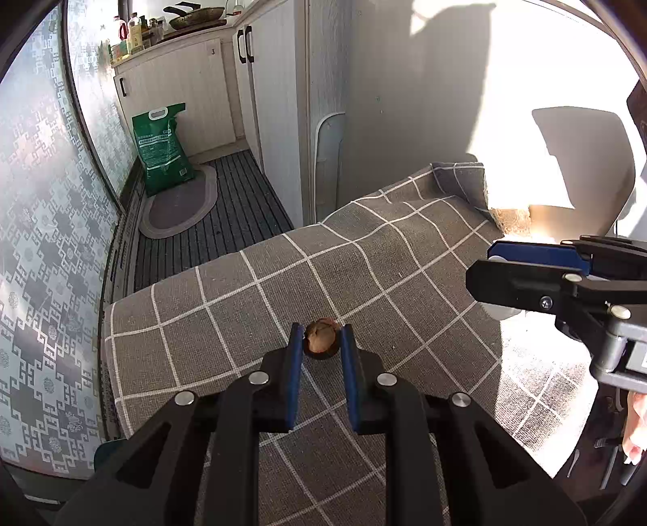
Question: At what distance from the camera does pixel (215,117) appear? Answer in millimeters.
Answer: I'd say 993 mm.

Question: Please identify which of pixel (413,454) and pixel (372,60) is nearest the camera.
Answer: Looks like pixel (413,454).

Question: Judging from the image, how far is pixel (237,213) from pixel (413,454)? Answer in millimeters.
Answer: Roughly 923 mm in a straight line.

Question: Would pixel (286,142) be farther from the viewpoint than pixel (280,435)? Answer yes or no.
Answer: yes

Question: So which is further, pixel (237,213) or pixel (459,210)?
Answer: It would be pixel (237,213).

